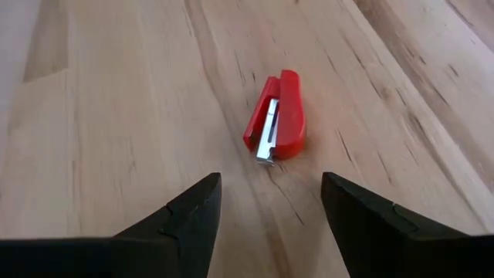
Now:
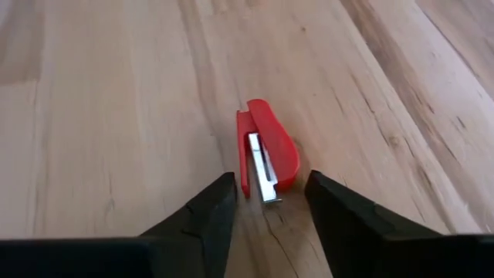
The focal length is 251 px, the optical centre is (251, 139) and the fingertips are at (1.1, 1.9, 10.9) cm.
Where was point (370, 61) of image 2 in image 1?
[360, 21]
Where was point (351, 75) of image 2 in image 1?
[343, 36]
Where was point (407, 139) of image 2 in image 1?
[399, 90]
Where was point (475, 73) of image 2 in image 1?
[469, 22]
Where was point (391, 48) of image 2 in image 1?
[382, 7]
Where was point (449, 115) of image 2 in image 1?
[441, 65]
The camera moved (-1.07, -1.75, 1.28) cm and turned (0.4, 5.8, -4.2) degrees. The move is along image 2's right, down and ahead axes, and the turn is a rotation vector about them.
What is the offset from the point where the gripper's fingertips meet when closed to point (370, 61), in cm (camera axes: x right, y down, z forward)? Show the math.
In image 1: (360, 21)
Lens distortion: small
Corrected for the turn = (360, 21) rotated by (-0.4, -5.8, 4.2) degrees = (339, 35)
Disparity in x = 339 - 370 = -31 px
Pixels from centre = 339 - 251 = 88 px
Depth = (focal length × move right - pixels from centre × move ahead) / disparity = (251 × (-1.07) - 88 × 1.28) / (-31) = (-268.57 - 112.64) / (-31) = -381.21 / (-31) = 12.3 cm
Right of the camera = (x - centre x) × depth / focal length = (370 - 251) × 12.3 / 251 = 5.8 cm
Down from the camera = (y - centre y) × depth / focal length = (61 - 139) × 12.3 / 251 = -3.8 cm
From the fingertips = (right, down, depth) - fingertips = (5.8, -3.8, 12.3) - (1.1, 1.9, 10.9) = (4.7, -5.7, 1.4) cm
Would the fingertips close on that exact spot? no
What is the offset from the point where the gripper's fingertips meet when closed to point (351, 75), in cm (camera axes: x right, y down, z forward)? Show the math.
In image 1: (343, 36)
Lens distortion: small
Corrected for the turn = (343, 36) rotated by (-0.4, -5.8, 4.2) degrees = (322, 47)
Disparity in x = 322 - 351 = -29 px
Pixels from centre = 322 - 251 = 71 px
Depth = (focal length × move right - pixels from centre × move ahead) / disparity = (251 × (-1.07) - 71 × 1.28) / (-29) = (-268.57 - 90.88) / (-29) = -359.45 / (-29) = 12.4 cm
Right of the camera = (x - centre x) × depth / focal length = (351 - 251) × 12.4 / 251 = 4.9 cm
Down from the camera = (y - centre y) × depth / focal length = (75 - 139) × 12.4 / 251 = -3.2 cm
From the fingertips = (right, down, depth) - fingertips = (4.9, -3.2, 12.4) - (1.1, 1.9, 10.9) = (3.8, -5.1, 1.5) cm
Would the fingertips close on that exact spot? no
